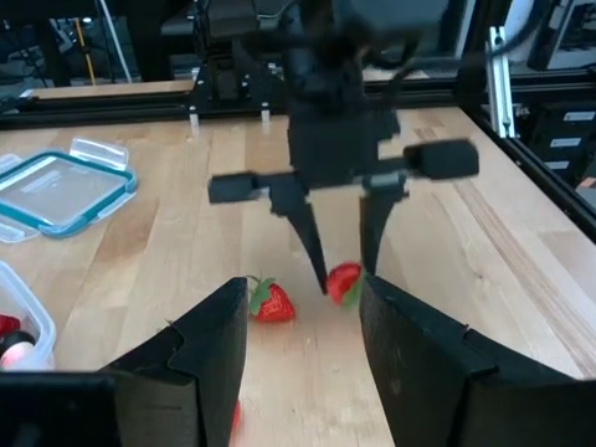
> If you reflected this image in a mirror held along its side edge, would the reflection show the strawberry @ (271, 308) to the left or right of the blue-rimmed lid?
left
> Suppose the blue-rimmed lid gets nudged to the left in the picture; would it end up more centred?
no
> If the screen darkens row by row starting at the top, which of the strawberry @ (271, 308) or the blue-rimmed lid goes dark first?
the blue-rimmed lid
